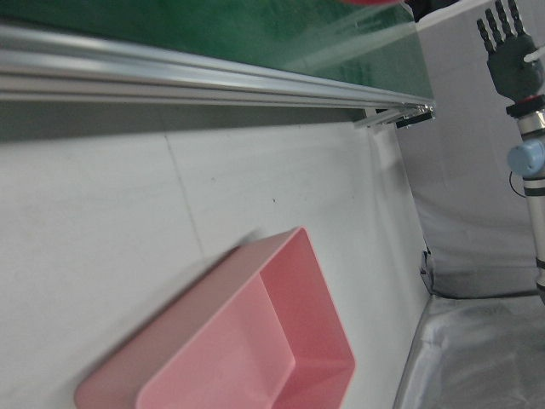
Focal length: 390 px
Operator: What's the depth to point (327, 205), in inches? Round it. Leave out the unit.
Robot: 34
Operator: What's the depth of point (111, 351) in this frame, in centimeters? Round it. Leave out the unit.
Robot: 38
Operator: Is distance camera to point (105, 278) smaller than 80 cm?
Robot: Yep.
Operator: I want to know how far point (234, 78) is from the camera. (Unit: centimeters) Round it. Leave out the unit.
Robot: 29
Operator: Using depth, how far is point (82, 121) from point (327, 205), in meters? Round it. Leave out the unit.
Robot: 0.56
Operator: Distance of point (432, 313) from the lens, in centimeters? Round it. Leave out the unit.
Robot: 134
